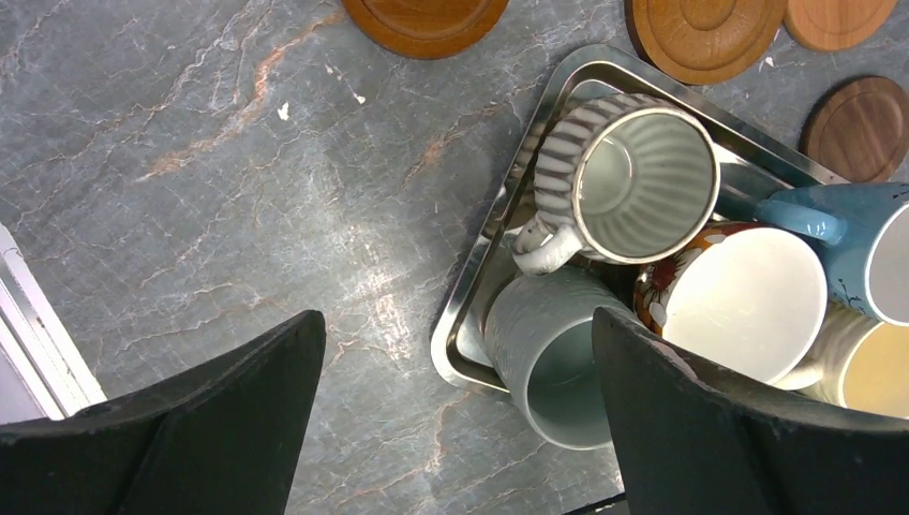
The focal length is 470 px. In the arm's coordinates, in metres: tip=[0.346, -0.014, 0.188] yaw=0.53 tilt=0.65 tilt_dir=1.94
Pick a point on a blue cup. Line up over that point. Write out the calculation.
Blue cup: pixel (850, 217)
Going straight down, the gripper lands at: (427, 224)
Error right in the image ≈ 0.242 m
Error up in the image ≈ 0.012 m
Image right, in the arm's axes = (cos(yaw), sin(yaw)) = (cos(0.53), sin(0.53)) = (0.863, 0.506)
Image up, in the arm's axes = (-sin(yaw), cos(yaw)) = (-0.506, 0.863)
Move = error right · image right + error up · image up = 0.242 · (0.863, 0.506) + 0.012 · (-0.506, 0.863) = (0.203, 0.133) m
Goal = tip + move = (0.346, -0.014) + (0.203, 0.133) = (0.549, 0.119) m
Length of the move = √(0.203² + 0.133²) = 0.243 m
Lined up before moving (within 0.02 m)? 0.243 ≥ 0.02, so no
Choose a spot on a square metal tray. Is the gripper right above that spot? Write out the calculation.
Square metal tray: pixel (762, 166)
Going straight down, the gripper lands at: (427, 224)
Error right in the image ≈ 0.248 m
Error up in the image ≈ 0.036 m
Image right, in the arm's axes = (cos(yaw), sin(yaw)) = (cos(0.53), sin(0.53)) = (0.863, 0.506)
Image up, in the arm's axes = (-sin(yaw), cos(yaw)) = (-0.506, 0.863)
Move = error right · image right + error up · image up = 0.248 · (0.863, 0.506) + 0.036 · (-0.506, 0.863) = (0.196, 0.157) m
Goal = tip + move = (0.346, -0.014) + (0.196, 0.157) = (0.542, 0.143) m
Length of the move = √(0.196² + 0.157²) = 0.251 m
Lined up (within 0.02 m)? 0.251 ≥ 0.02, so no
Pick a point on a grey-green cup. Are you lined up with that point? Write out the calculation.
Grey-green cup: pixel (540, 313)
Going straight down, the gripper lands at: (427, 224)
Error right in the image ≈ 0.065 m
Error up in the image ≈ -0.047 m
Image right, in the arm's axes = (cos(yaw), sin(yaw)) = (cos(0.53), sin(0.53)) = (0.863, 0.506)
Image up, in the arm's axes = (-sin(yaw), cos(yaw)) = (-0.506, 0.863)
Move = error right · image right + error up · image up = 0.065 · (0.863, 0.506) + (-0.047) · (-0.506, 0.863) = (0.080, -0.008) m
Goal = tip + move = (0.346, -0.014) + (0.080, -0.008) = (0.426, -0.022) m
Length of the move = √(0.080² + (-0.008)²) = 0.080 m
Lined up (within 0.02 m)? 0.080 ≥ 0.02, so no
